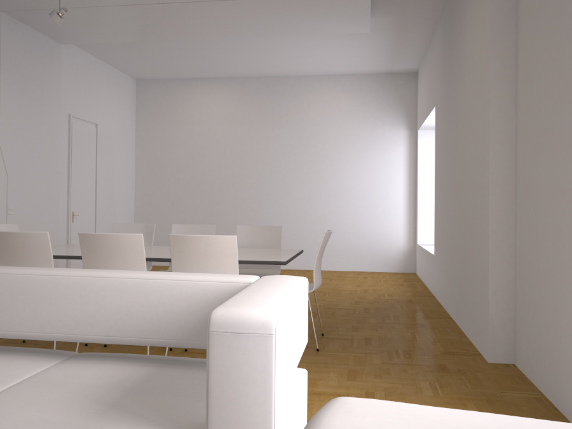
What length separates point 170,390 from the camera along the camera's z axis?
182 centimetres

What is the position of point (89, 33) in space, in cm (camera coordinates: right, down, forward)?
(-252, -232, 711)

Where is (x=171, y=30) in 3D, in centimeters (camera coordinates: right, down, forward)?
(-144, -231, 698)

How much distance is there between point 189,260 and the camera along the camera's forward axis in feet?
12.6

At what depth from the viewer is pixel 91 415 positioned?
1.59 m

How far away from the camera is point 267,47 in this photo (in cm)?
833

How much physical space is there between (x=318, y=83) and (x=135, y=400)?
29.3 feet

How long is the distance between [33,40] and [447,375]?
20.3 feet

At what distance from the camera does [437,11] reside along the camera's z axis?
6.78 m

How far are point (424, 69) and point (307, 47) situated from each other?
1.84 meters

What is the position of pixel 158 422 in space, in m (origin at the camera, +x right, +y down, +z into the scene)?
(-0.35, 0.57, 1.56)

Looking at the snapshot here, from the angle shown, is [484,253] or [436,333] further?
[436,333]

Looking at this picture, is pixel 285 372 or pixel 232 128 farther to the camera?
pixel 232 128

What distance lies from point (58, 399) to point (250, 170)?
867 cm

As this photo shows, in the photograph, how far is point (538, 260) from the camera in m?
3.59

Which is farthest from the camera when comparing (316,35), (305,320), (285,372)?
(316,35)

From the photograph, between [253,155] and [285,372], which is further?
[253,155]

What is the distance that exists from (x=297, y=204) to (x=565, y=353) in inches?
284

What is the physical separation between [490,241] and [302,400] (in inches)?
104

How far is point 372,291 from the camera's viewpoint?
7.64 metres

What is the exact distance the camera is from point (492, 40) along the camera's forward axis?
415cm

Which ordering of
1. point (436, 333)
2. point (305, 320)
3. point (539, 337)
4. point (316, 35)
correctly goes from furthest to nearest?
point (316, 35) → point (436, 333) → point (539, 337) → point (305, 320)

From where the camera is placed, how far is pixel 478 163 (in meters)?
4.57
